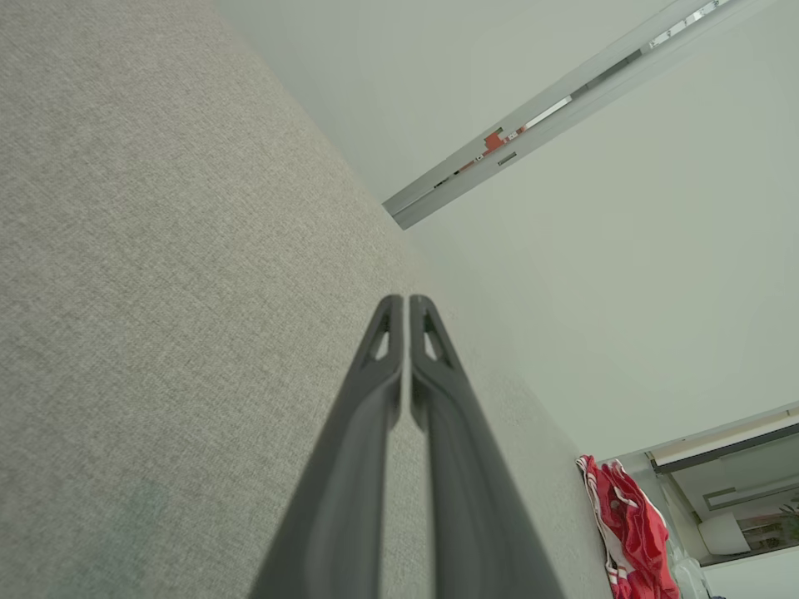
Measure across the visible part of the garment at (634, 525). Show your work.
Real span: about 7.8 cm
Endpoints: (601, 535), (662, 518)
Apparent span = sqrt((662 - 601)^2 + (535 - 518)^2) = 63 px
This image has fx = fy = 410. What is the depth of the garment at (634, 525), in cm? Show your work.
Depth = focal length * real span / apparent span = 410 * 7.8 / 63 = 50.8 cm
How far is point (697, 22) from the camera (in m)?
0.585
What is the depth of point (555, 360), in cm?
99.1
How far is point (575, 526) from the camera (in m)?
0.463
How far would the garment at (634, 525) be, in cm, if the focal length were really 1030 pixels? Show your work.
Depth = focal length * real span / apparent span = 1030 * 7.8 / 63 = 127.5 cm
